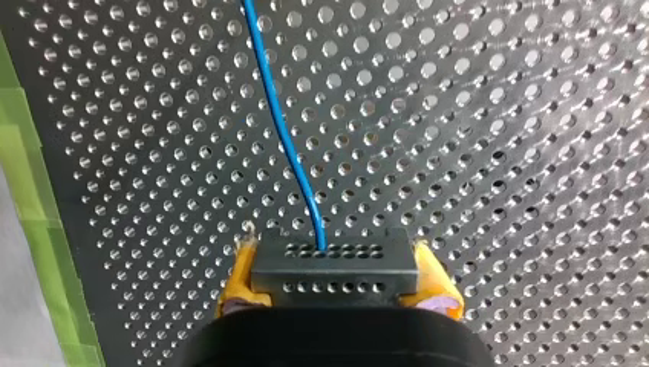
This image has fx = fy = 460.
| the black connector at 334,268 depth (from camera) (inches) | 4.5 |
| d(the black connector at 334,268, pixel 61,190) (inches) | 13.1 |
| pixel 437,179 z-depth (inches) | 12.2 |
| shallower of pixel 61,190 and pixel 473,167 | pixel 473,167 |
